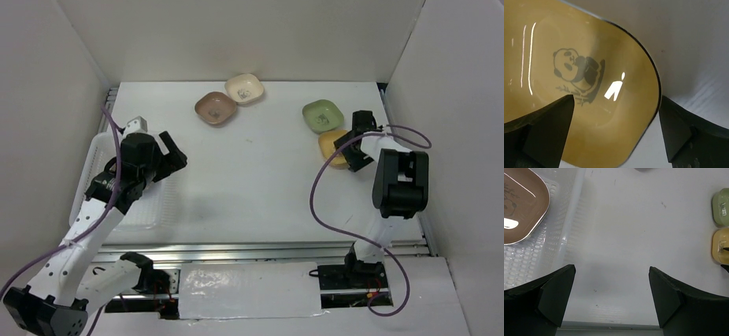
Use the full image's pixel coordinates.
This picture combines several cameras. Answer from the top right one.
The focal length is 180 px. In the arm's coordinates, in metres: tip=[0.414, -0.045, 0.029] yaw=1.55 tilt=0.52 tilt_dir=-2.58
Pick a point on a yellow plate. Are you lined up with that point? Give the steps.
Yellow plate: pixel (564, 61)
Going straight down, the gripper lands at: (618, 94)
Error right in the image ~ -0.052 m
Error up in the image ~ 0.027 m
Image right, in the arm's axes = (cos(yaw), sin(yaw)) = (cos(1.55), sin(1.55)) = (0.021, 1.000)
Image up, in the arm's axes = (-sin(yaw), cos(yaw)) = (-1.000, 0.021)
Move = error right * image right + error up * image up = -0.052 * (0.021, 1.000) + 0.027 * (-1.000, 0.021) = (-0.028, -0.051) m
Goal = tip + move = (0.414, -0.045) + (-0.028, -0.051) = (0.386, -0.096) m
Length of the move = sqrt((-0.028)**2 + (-0.051)**2) = 0.058 m
Lined up (within 0.02 m)? 0.058 >= 0.02, so no
